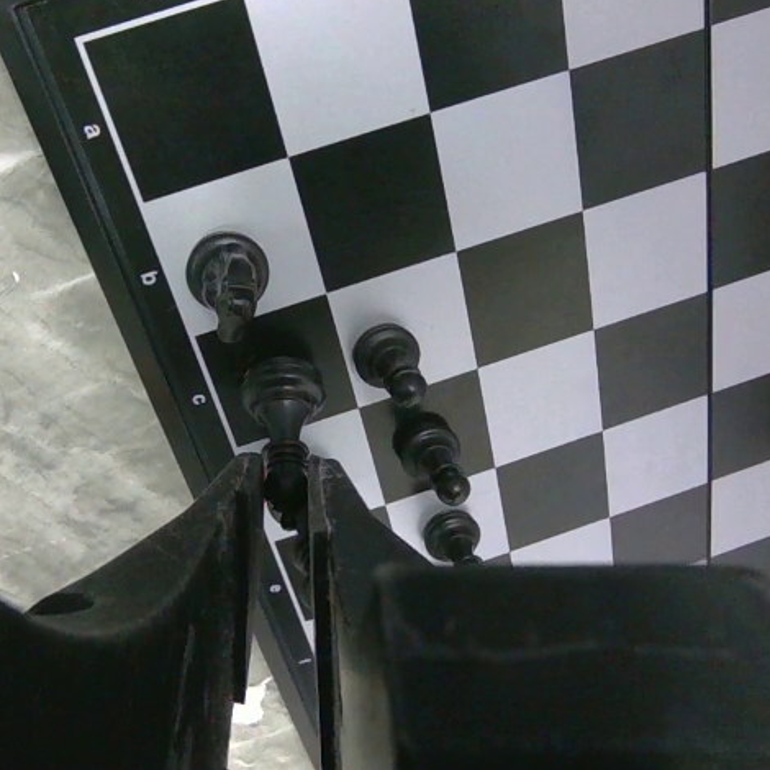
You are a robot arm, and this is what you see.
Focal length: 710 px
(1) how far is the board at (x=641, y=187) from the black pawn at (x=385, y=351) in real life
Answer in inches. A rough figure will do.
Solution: Approximately 3 inches
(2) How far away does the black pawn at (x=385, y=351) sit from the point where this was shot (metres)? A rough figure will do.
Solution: Approximately 0.16 metres
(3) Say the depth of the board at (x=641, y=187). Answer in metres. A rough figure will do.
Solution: Approximately 0.17 metres
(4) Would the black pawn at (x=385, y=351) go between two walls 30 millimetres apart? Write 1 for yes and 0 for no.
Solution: 1
